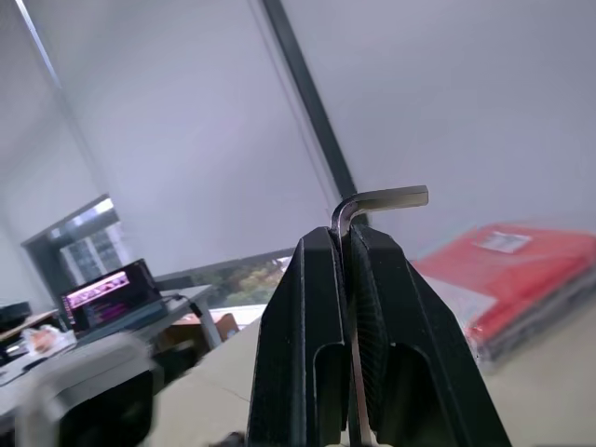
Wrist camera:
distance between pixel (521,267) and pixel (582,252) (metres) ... 0.065
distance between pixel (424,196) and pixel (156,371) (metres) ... 0.125
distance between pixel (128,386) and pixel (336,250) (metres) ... 0.106
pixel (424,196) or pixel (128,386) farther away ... pixel (128,386)
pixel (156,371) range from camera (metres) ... 0.152
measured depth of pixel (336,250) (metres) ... 0.088
